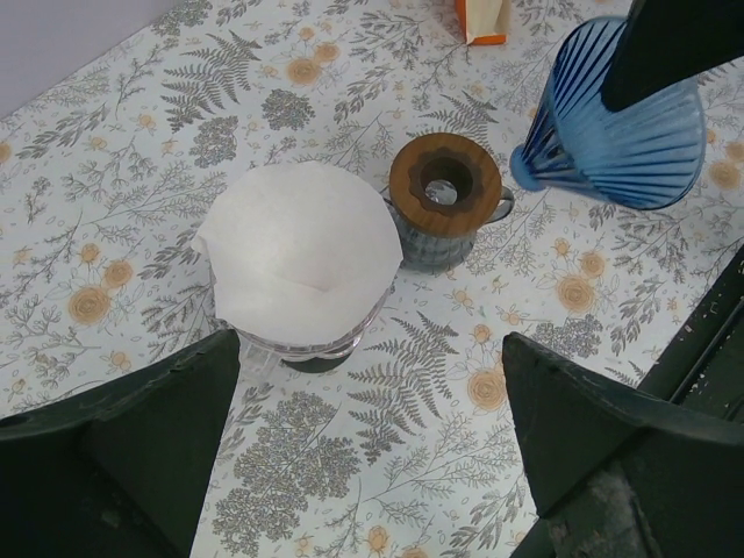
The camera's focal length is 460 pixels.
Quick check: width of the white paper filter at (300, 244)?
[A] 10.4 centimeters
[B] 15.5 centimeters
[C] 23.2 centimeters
[A]
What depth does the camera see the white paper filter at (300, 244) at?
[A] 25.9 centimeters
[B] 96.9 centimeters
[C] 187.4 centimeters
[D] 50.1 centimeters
[A]
